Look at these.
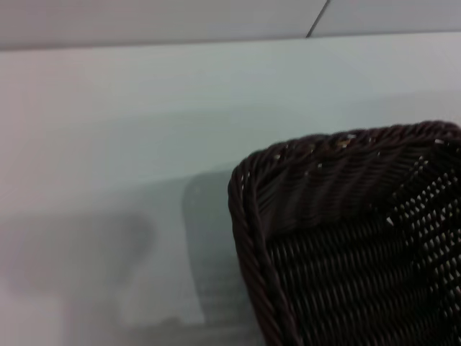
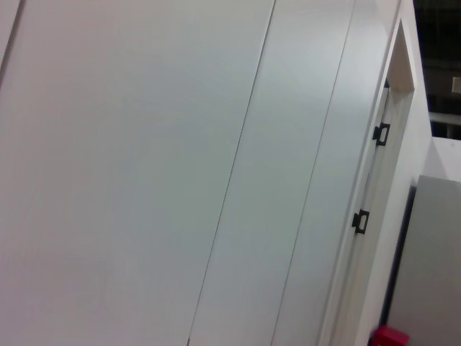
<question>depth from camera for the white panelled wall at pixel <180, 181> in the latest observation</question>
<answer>547 mm.</answer>
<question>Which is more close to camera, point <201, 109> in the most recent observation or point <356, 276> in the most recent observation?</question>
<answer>Point <201, 109> in the most recent observation.</answer>
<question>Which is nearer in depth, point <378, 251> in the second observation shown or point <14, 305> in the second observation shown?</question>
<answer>Point <14, 305> in the second observation shown.</answer>
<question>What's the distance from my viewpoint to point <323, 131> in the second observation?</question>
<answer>1028 mm.</answer>
